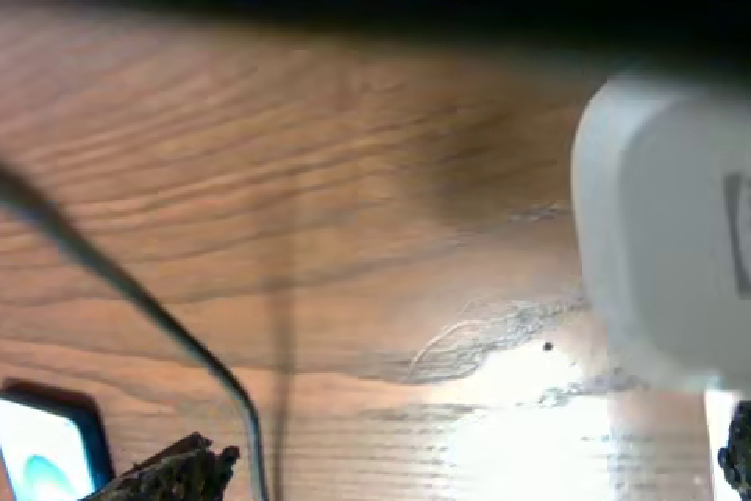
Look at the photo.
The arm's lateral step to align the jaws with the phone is 19 centimetres left.
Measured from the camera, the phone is 23 centimetres away.
